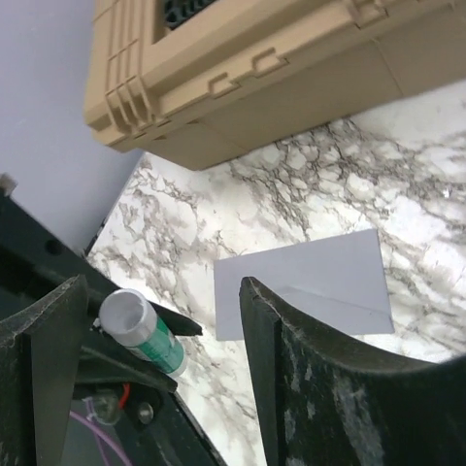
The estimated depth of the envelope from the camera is 17.1 inches.
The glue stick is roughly 0.7 inches across.
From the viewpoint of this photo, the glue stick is 5.8 inches away.
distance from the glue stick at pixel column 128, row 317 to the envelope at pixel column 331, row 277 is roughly 13.6 inches
